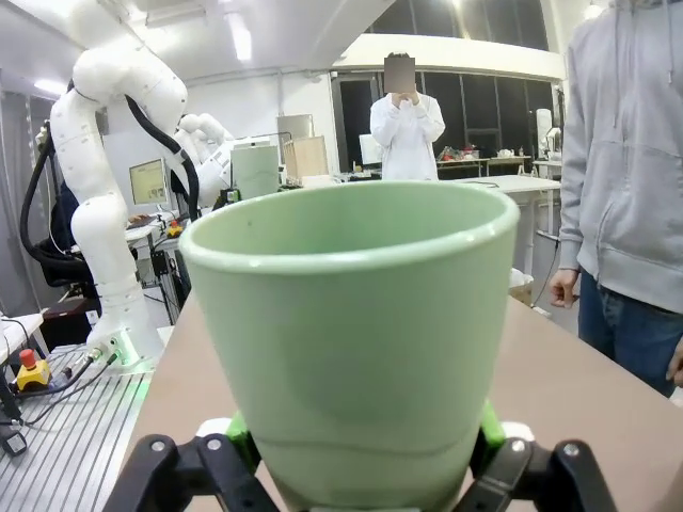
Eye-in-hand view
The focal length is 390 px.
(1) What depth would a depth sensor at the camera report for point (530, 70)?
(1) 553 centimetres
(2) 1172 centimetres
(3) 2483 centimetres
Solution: 1
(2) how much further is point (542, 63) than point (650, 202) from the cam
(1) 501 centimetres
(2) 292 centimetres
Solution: 1
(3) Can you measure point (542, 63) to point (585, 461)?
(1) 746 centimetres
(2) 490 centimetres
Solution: 1
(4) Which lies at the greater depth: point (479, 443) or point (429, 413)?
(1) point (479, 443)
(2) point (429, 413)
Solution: 1
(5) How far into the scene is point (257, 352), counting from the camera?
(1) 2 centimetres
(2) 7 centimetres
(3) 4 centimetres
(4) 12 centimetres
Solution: 2
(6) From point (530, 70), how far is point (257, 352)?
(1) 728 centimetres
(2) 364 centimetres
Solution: 1
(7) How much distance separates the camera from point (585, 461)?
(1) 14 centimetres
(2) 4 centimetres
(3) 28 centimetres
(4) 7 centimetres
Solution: 4
